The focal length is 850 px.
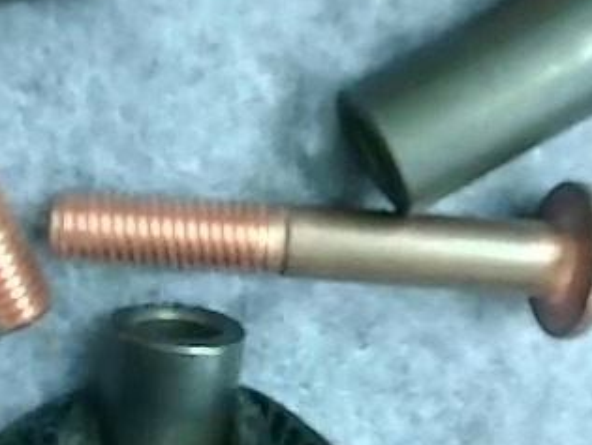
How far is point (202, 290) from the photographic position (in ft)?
0.374

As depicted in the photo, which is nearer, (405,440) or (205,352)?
(205,352)

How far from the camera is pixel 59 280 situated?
4.33 inches

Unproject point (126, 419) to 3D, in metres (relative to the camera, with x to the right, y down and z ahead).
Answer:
(-0.021, 0.025, 0.104)

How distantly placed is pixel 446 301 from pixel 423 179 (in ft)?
0.089

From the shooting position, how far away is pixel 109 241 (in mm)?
103

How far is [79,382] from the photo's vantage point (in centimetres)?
11.4

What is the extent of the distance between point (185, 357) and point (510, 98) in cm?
4.8

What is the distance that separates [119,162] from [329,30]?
31 millimetres

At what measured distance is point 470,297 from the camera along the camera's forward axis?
122 mm

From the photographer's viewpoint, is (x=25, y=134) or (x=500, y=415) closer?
(x=25, y=134)

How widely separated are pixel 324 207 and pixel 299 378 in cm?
2.7

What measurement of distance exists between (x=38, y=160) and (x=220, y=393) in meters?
0.038

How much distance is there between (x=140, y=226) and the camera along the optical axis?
10.4 centimetres

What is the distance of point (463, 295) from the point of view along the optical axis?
122 millimetres

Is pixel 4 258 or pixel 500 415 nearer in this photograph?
pixel 4 258

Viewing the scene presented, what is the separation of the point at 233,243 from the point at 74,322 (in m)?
0.025

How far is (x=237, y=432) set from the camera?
0.356 ft

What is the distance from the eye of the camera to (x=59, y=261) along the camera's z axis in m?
0.109

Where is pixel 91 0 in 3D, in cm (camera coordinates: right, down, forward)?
(-2.5, -2.7, 10.2)

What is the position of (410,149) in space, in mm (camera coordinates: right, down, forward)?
(13, -8, 99)
